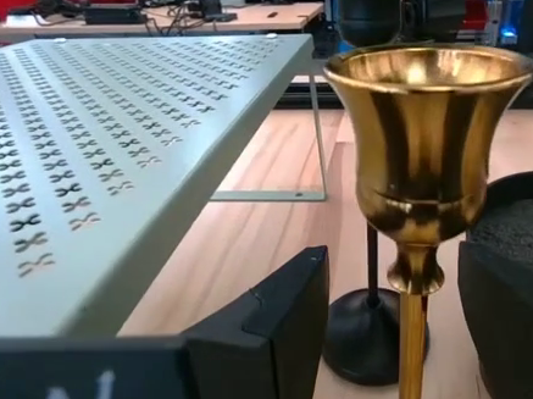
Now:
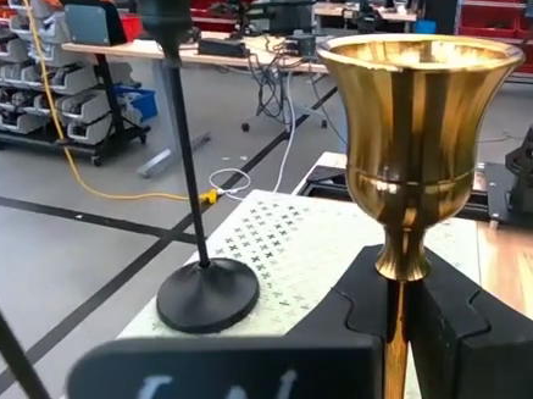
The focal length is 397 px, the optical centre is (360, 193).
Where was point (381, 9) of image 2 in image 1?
out of view
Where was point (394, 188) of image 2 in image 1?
moved
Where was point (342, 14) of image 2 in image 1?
out of view
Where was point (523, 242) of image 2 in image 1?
hidden
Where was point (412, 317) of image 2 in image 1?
on the gripper
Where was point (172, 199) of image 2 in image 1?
hidden
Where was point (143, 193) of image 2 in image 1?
hidden
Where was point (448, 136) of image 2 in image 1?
moved
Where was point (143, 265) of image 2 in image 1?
hidden
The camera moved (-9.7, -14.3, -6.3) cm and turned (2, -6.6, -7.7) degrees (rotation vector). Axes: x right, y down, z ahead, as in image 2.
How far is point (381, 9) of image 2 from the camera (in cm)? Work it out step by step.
Same point in image 1: out of view, so can't triangulate
Estimated depth ≈ 423.8 cm
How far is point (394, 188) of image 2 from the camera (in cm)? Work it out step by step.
Same point in image 1: it moved, so can't triangulate
Estimated depth ≈ 7.6 cm
